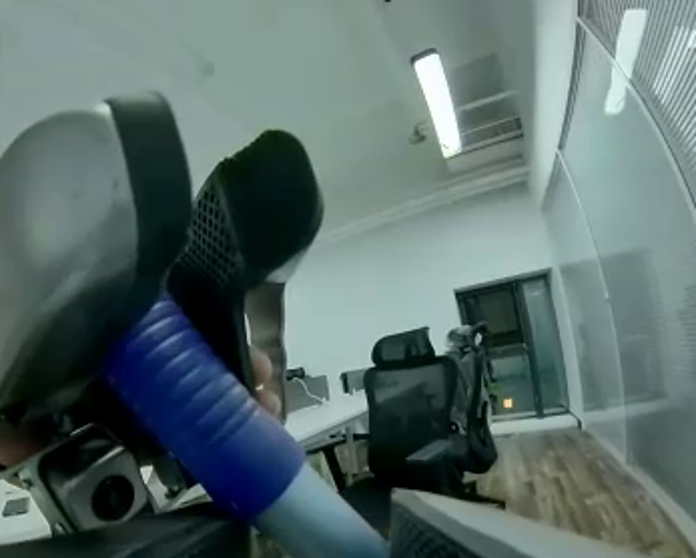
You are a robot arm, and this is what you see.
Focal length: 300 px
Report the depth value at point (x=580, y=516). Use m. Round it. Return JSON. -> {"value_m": 1.17}
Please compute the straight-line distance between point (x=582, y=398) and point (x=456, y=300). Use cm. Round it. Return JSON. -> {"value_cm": 185}
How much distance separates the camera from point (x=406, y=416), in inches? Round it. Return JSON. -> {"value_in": 53}
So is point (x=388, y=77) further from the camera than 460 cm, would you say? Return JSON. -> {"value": false}
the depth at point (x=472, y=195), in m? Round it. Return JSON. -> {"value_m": 3.86}
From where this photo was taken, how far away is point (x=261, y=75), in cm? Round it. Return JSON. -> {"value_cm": 255}
